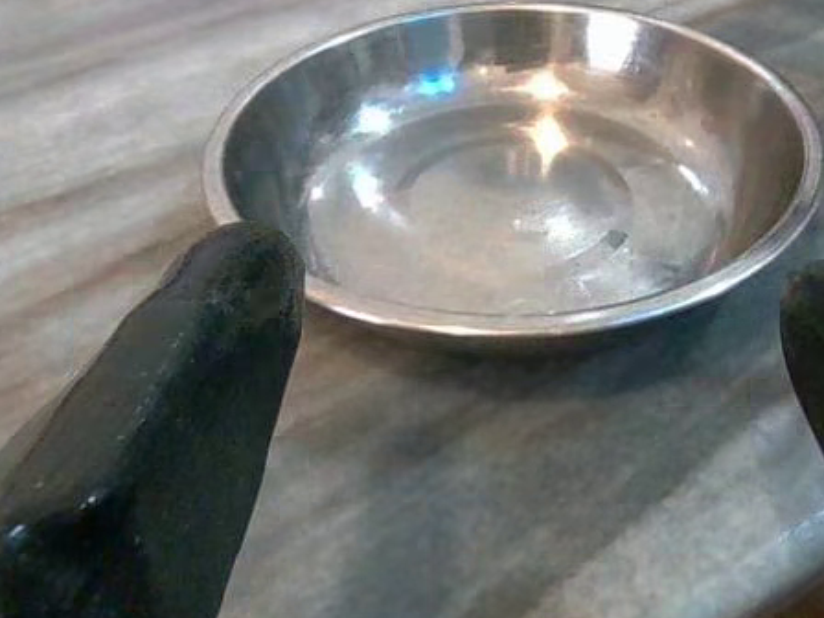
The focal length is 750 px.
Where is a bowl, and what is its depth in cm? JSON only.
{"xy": [479, 173], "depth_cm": 22.2}
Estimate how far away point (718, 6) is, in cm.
31.4
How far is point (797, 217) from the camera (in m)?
0.159
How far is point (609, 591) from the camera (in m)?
0.127
